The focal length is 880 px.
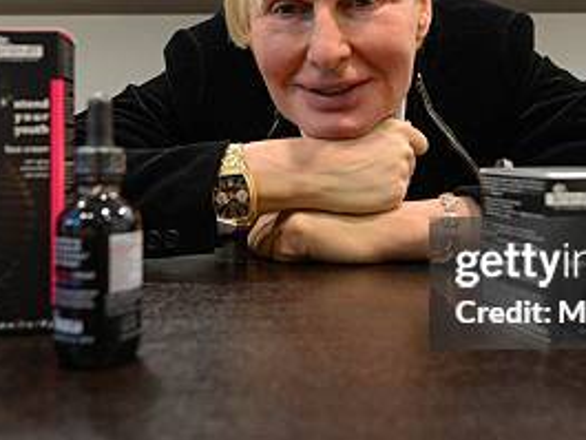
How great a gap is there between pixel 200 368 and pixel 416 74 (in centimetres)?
123

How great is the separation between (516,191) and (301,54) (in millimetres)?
636

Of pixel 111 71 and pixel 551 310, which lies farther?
pixel 111 71

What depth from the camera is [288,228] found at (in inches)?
46.2

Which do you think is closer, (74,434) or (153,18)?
(74,434)

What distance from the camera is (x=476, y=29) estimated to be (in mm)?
1763

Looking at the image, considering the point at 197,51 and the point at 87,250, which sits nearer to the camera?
the point at 87,250

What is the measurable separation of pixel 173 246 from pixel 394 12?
479 mm

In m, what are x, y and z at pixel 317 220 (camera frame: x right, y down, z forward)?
(0.03, 0.00, 1.16)

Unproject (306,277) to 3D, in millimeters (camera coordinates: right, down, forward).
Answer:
(16, 66, 1042)

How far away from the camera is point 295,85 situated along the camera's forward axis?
133 centimetres

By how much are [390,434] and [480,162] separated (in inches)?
54.2

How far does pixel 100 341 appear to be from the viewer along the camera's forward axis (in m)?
0.62

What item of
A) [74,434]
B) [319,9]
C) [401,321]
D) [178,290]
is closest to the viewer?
[74,434]

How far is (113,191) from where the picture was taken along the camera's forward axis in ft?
2.13

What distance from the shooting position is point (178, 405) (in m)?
0.53

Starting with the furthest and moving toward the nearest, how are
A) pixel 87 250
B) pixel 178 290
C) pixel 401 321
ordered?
pixel 178 290 → pixel 401 321 → pixel 87 250

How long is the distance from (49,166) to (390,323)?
0.31m

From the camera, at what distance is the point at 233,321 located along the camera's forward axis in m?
0.78

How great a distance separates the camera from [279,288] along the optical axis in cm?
96

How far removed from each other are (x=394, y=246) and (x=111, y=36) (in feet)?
6.10

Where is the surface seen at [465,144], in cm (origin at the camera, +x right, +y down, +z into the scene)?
(35, -15, 177)

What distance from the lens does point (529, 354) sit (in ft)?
2.11
